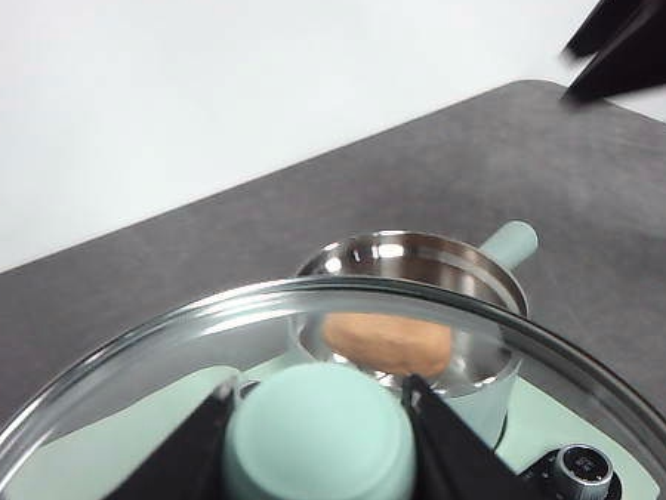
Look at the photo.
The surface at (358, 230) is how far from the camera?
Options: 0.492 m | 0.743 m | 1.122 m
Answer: 0.743 m
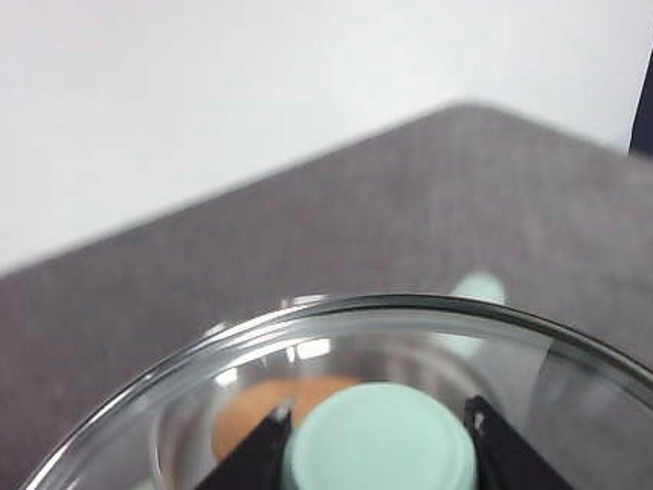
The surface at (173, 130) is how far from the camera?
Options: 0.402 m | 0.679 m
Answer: 0.679 m
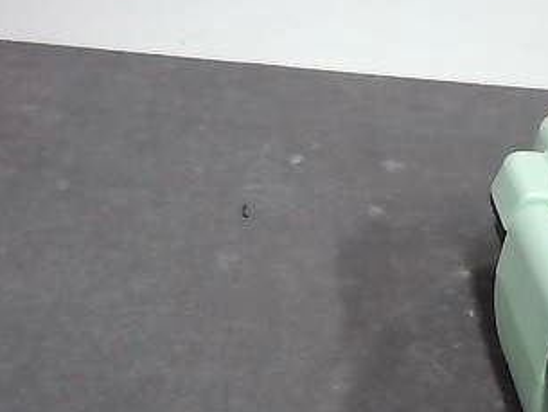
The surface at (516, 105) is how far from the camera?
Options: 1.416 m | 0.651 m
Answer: 0.651 m
